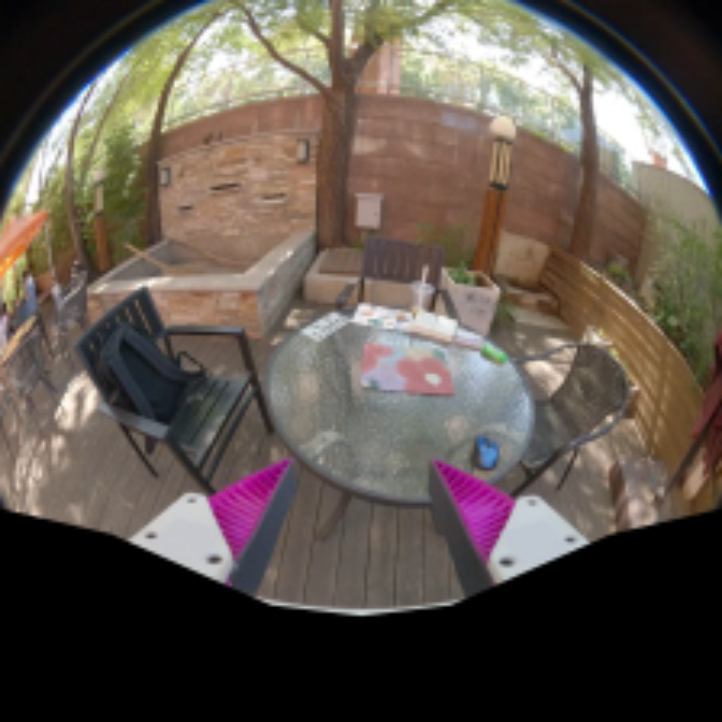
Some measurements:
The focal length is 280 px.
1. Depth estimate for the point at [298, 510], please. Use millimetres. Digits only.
1126
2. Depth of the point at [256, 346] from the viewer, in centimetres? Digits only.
207.6
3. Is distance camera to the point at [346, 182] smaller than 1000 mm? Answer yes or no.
no
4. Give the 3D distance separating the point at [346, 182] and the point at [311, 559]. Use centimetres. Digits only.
379.4
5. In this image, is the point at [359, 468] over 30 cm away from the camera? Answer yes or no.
yes
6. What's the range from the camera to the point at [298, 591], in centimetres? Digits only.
82.2
